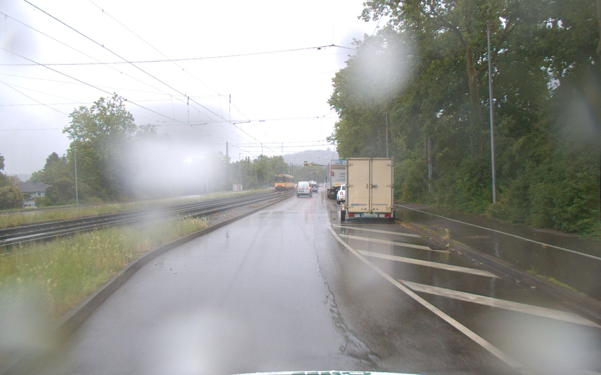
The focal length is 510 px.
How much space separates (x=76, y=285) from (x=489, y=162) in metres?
21.6

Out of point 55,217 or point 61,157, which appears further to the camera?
point 61,157

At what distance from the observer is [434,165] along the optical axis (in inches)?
1338

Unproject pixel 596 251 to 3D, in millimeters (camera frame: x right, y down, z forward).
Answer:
(6776, 1491, 11772)

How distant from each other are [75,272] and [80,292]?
1100mm

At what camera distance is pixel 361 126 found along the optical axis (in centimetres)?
7060

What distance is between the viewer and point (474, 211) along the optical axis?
72.5 feet

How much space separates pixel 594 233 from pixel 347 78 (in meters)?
41.1

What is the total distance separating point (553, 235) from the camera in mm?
12081

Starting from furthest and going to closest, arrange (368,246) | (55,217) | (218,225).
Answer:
(55,217), (368,246), (218,225)

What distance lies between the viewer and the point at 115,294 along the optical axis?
22.5 feet

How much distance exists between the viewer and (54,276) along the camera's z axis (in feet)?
21.8

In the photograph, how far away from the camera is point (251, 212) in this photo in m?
26.4

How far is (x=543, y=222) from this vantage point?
15.0 meters

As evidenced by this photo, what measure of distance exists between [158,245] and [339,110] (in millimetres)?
61484

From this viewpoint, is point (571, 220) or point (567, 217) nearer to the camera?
point (571, 220)

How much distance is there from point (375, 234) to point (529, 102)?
9426 millimetres

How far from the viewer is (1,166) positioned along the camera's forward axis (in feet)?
200

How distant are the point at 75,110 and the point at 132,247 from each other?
205 ft

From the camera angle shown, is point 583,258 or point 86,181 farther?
point 86,181

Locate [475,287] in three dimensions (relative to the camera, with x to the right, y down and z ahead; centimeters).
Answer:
(252, 146, 750)

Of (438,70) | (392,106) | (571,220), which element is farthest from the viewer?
(392,106)

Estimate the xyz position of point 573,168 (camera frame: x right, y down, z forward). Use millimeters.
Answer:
(6413, -356, 12073)
